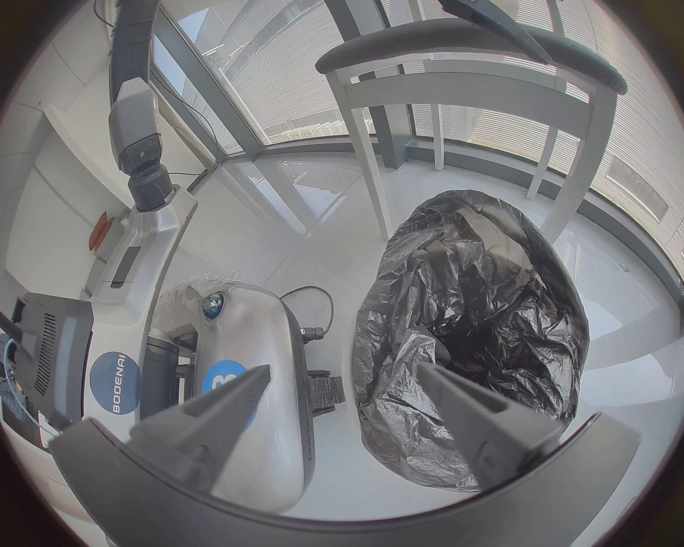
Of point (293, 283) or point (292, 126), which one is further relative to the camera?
point (292, 126)

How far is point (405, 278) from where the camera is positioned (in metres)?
0.160

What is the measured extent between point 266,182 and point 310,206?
563mm

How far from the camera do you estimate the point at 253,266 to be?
2.242 ft

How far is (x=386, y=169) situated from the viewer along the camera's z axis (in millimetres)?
678

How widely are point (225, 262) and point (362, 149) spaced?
780 millimetres

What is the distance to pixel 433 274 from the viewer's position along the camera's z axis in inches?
6.63

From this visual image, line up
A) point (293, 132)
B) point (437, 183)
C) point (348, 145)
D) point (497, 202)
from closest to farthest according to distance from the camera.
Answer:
point (497, 202), point (437, 183), point (348, 145), point (293, 132)

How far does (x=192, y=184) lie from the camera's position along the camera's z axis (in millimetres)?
2170

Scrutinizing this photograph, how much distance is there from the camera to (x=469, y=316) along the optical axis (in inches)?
6.51

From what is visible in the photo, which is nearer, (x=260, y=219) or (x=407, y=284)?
(x=407, y=284)

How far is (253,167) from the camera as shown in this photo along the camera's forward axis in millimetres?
1337

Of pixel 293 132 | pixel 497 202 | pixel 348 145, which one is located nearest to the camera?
pixel 497 202

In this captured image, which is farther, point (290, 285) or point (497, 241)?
point (290, 285)

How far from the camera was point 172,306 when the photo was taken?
1.181ft

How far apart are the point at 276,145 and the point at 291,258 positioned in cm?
119.0

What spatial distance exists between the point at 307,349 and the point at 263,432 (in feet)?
0.922

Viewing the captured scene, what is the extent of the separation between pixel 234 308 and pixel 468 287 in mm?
302

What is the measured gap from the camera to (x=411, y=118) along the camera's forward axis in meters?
0.557

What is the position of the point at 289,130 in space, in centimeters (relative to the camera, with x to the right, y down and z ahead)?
(-36.0, -99.8, 106.1)

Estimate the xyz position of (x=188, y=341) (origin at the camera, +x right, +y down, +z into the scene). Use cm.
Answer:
(-34.6, 15.4, 33.1)

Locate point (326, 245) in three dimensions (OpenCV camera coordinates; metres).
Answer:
(-0.044, -0.091, 0.584)

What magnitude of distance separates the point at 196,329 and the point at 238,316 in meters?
0.134
